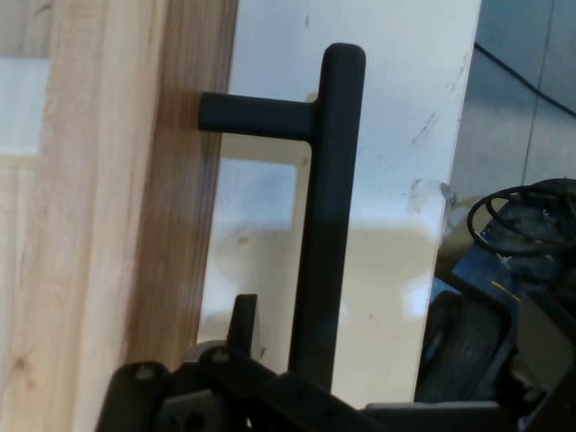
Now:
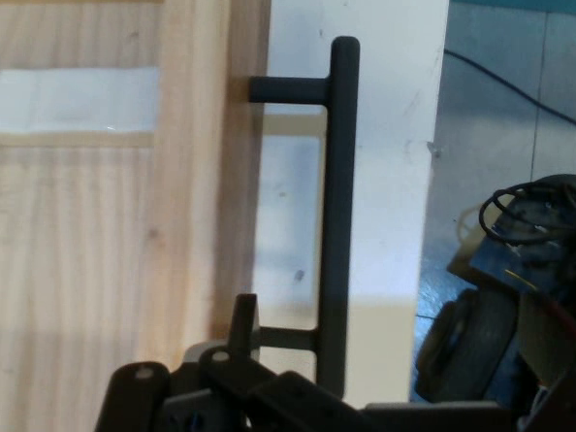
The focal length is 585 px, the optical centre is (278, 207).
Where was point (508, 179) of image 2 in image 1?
[497, 172]
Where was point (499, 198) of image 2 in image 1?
[492, 202]
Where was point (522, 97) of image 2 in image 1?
[521, 83]
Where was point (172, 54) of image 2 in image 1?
[68, 68]
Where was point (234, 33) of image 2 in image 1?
[173, 36]
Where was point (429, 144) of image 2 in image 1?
[443, 186]
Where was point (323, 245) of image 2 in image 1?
[295, 356]
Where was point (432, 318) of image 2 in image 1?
hidden
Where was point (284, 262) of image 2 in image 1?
hidden
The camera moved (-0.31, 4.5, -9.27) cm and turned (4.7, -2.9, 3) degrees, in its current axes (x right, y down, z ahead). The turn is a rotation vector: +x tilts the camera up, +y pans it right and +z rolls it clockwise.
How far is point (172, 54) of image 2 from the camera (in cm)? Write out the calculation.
Same point in image 1: (68, 68)
Lens distortion: small
With the camera's turn undone = (68, 68) rotated by (-4.7, 2.9, -3) degrees = (98, 130)
Disparity in y = 130 − 54 = 76 px
Pixels from centre = 130 − 207 = -77 px
Depth = (focal length × move down − pixels from centre × move ahead) / disparity = (585 × 4.5 − (-77) × (-9.27)) / 76 = (2632.5 − 713.79) / 76 = 1918.71 / 76 = 25.2 cm
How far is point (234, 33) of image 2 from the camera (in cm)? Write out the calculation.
Same point in image 1: (173, 36)
Lens distortion: small
With the camera's turn undone = (173, 36) rotated by (-4.7, 2.9, -3) degrees = (198, 93)
Disparity in y = 93 − 33 = 60 px
Pixels from centre = 93 − 207 = -114 px
Depth = (focal length × move down − pixels from centre × move ahead) / disparity = (585 × 4.5 − (-114) × (-9.27)) / 60 = (2632.5 − 1056.78) / 60 = 1575.72 / 60 = 26.3 cm
